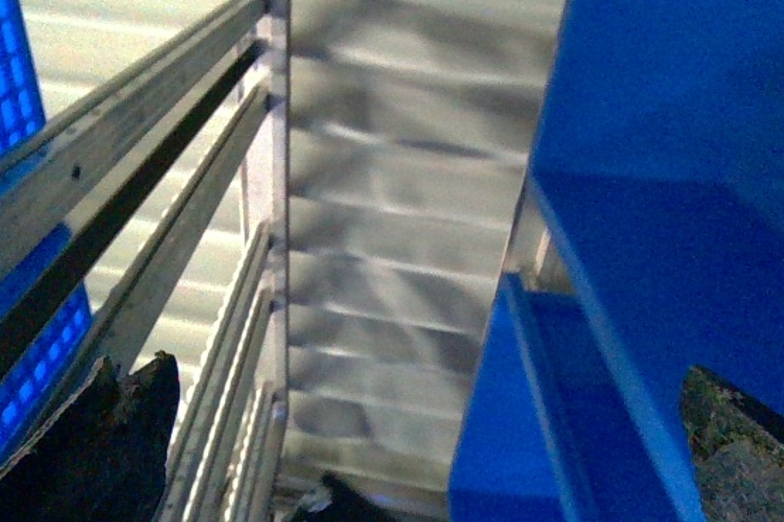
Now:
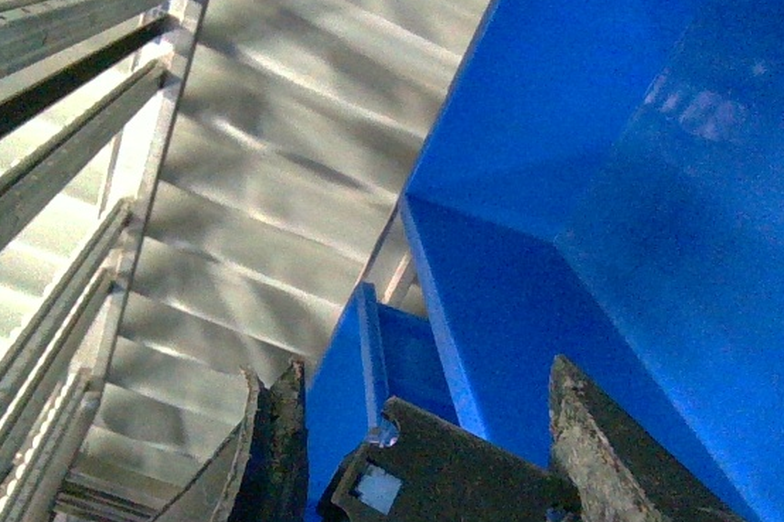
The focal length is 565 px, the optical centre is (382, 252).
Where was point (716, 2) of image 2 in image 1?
out of view
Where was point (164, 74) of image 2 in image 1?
[268, 96]
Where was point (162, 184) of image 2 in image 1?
[293, 200]
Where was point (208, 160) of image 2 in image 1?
[329, 166]
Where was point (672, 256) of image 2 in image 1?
out of view
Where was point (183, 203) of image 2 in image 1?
[316, 212]
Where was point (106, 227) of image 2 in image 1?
[253, 252]
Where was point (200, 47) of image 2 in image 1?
[294, 60]
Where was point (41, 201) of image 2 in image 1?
[182, 260]
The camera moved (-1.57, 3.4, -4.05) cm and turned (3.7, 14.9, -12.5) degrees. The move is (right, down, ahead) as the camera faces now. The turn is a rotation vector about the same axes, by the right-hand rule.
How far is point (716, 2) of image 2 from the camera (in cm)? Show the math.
Match in image 1: out of view, so can't triangulate
Depth: about 46.7 cm
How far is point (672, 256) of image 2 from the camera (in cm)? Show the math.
Match in image 1: out of view, so can't triangulate
Depth: about 44.1 cm
